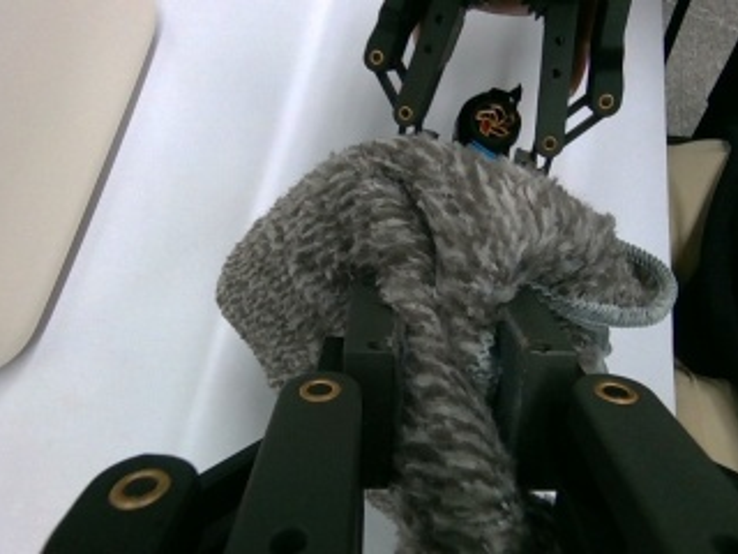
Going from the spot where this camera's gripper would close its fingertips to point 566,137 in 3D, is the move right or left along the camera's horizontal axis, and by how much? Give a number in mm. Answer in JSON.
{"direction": "right", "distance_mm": 57}

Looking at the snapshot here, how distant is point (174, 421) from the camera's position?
24.0 cm

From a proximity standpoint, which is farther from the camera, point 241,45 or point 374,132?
point 241,45

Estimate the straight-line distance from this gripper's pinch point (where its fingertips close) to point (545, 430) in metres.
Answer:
0.043

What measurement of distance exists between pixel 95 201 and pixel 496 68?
0.241m

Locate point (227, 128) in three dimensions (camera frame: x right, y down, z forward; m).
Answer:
(-0.081, -0.086, 0.292)

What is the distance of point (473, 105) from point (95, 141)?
0.199 meters

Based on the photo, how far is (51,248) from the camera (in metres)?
0.253

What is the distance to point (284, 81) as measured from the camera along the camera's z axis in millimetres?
300

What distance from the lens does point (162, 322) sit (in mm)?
257

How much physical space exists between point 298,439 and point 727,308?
0.348 meters

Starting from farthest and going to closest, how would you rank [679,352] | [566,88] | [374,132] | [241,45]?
[679,352]
[241,45]
[374,132]
[566,88]

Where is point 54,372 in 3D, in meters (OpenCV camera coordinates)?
(-0.154, 0.047, 0.252)

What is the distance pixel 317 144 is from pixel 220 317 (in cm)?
11.0

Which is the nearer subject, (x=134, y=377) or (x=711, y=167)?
(x=134, y=377)

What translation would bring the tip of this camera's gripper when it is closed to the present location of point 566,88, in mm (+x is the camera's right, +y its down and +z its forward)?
(51, -71, 52)

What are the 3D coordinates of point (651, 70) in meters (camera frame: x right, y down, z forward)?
(0.167, -0.122, 0.287)

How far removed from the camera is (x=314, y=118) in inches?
11.44

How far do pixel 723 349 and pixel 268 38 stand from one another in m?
0.350

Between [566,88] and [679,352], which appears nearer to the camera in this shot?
[566,88]

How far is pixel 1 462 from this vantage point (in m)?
0.240

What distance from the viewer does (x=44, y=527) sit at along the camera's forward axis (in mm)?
230

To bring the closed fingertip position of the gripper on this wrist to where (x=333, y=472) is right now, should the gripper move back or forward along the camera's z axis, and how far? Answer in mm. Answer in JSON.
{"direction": "back", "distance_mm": 58}

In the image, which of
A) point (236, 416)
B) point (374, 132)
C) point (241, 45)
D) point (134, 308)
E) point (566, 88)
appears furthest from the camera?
point (241, 45)

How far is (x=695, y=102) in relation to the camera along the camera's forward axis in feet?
3.405

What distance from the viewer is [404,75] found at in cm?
18.6
